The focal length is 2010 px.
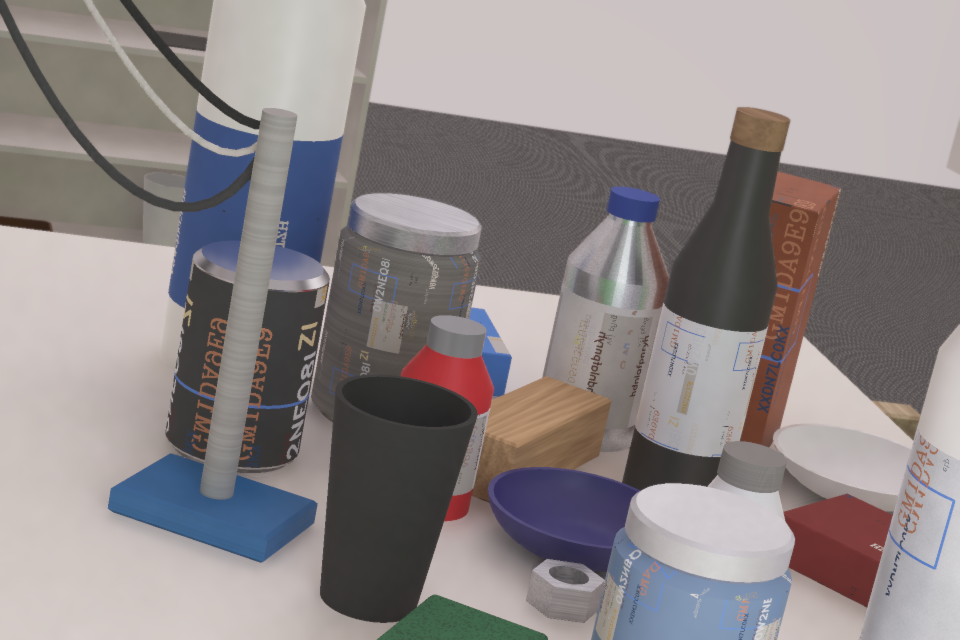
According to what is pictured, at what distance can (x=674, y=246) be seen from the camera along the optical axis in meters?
4.740

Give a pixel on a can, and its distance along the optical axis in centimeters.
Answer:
[274, 359], 105.8 centimeters

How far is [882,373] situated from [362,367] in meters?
3.049

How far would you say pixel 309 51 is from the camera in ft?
3.749

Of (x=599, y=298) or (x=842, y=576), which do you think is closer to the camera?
(x=842, y=576)

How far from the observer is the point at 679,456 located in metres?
1.126

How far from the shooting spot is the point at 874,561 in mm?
1063

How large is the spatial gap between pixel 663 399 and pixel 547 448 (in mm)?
71

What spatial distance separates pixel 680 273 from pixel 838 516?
0.528ft

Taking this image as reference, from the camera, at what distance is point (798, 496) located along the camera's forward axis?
3.971 ft

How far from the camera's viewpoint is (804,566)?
43.04 inches

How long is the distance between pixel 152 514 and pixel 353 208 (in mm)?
244

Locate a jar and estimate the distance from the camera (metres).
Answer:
(696, 568), 0.816 metres

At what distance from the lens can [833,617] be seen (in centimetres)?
104.9

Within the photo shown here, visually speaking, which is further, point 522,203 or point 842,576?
point 522,203

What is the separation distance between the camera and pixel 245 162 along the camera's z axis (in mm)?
1158

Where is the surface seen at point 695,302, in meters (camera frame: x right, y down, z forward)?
(0.118, -0.010, 1.104)

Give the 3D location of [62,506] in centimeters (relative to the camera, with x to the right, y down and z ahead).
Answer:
(-20.7, 9.2, 99.5)

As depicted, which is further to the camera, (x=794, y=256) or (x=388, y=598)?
(x=794, y=256)
